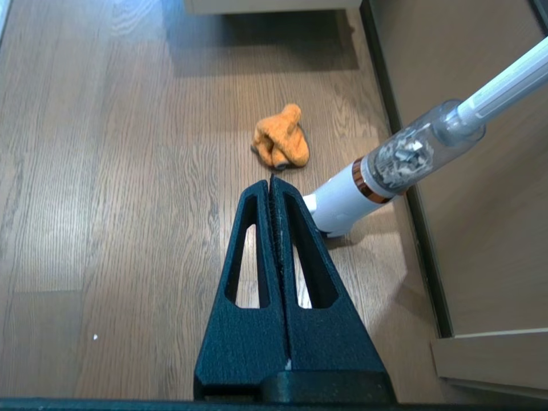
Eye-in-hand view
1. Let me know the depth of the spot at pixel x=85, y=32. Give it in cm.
87.0 cm
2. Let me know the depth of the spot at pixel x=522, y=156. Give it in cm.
48.6 cm
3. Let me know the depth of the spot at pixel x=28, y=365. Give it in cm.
58.6 cm
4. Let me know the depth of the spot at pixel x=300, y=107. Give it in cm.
84.0 cm
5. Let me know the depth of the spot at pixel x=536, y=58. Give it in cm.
36.7 cm
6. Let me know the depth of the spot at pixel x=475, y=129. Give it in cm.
43.4 cm
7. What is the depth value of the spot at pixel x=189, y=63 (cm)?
86.2 cm
